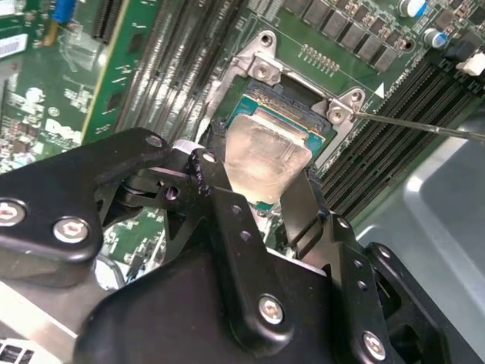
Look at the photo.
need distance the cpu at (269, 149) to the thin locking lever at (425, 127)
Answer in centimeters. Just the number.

6.4

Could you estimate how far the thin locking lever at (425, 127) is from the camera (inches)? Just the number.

4.7

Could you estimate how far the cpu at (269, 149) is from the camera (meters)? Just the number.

0.143

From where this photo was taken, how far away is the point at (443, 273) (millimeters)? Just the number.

149

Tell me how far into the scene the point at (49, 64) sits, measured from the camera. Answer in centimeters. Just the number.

15.0

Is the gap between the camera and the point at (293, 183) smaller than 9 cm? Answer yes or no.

no

